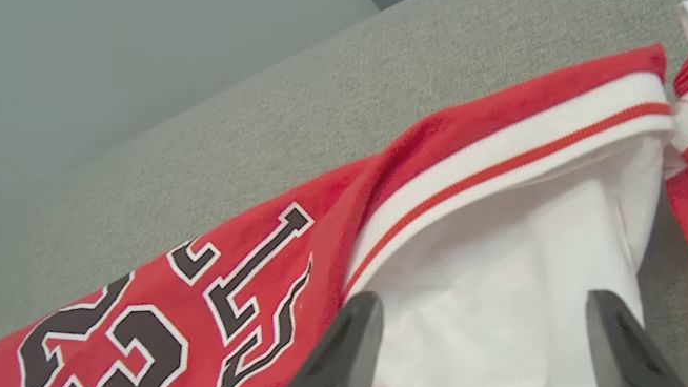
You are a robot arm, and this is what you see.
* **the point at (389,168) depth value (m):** 0.162
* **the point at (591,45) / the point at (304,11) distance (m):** 0.502
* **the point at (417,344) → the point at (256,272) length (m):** 0.082
